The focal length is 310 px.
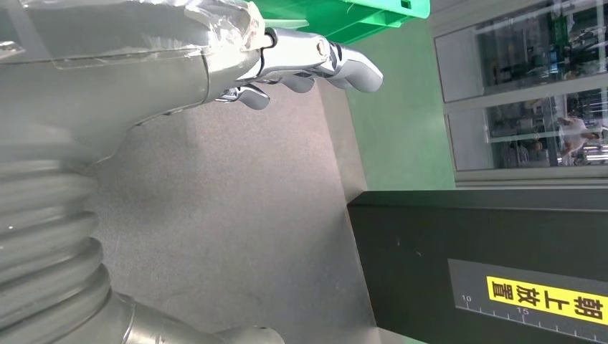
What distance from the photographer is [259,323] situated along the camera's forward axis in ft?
0.742

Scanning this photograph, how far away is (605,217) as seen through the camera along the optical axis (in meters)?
0.180
